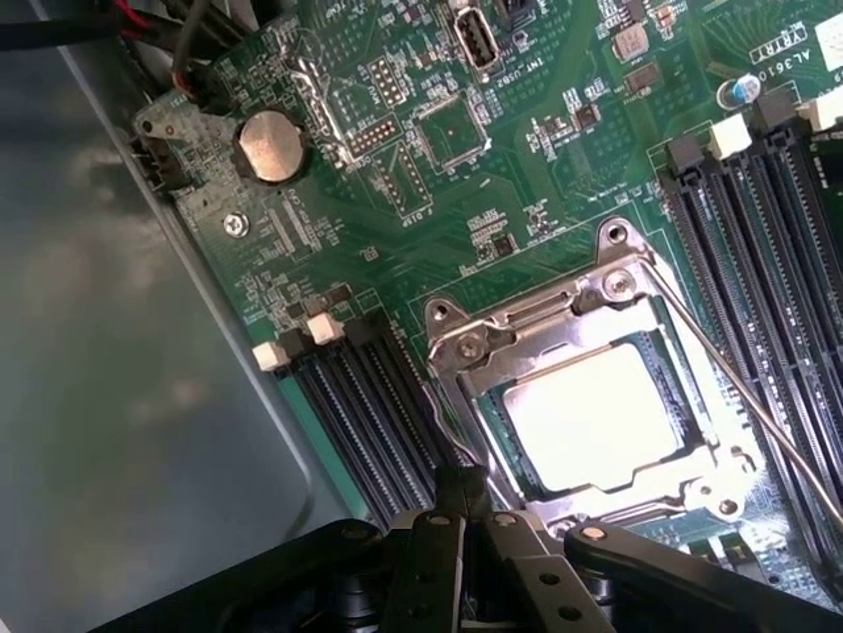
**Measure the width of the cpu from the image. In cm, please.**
4.3 cm.

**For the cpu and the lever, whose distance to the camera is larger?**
The cpu.

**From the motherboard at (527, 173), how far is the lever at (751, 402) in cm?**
8.4 cm.

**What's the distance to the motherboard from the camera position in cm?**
14.6 cm.

